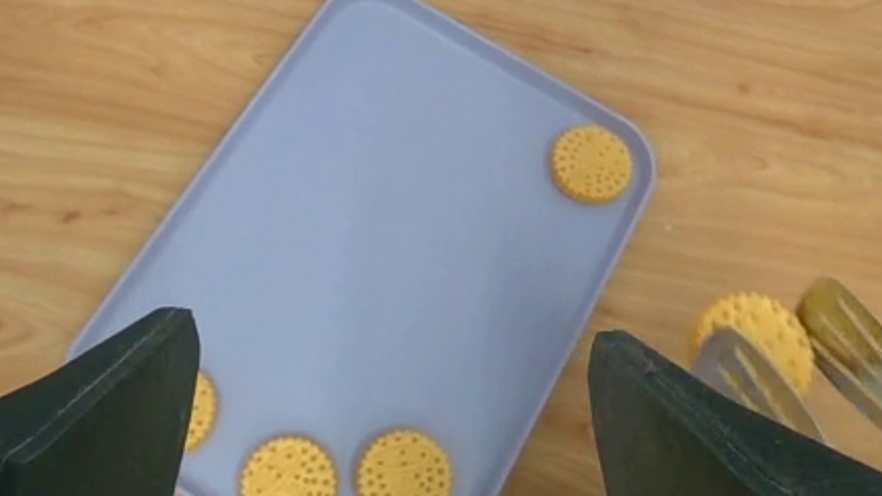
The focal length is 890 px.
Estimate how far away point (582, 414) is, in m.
0.476
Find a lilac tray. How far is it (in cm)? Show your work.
Position in the image: (375, 250)
Opposite edges: (192, 184), (548, 394)
Span in pixels = sqrt((548 - 192)^2 + (394 - 184)^2) = 413 px
True span: about 22.4 cm
Depth = focal length * true span / span in pixels = 890 * 22.4 / 413 = 48.3 cm
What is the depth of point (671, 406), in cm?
10.6
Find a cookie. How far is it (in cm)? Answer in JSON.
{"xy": [406, 462], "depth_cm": 44.6}
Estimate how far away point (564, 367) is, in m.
0.484
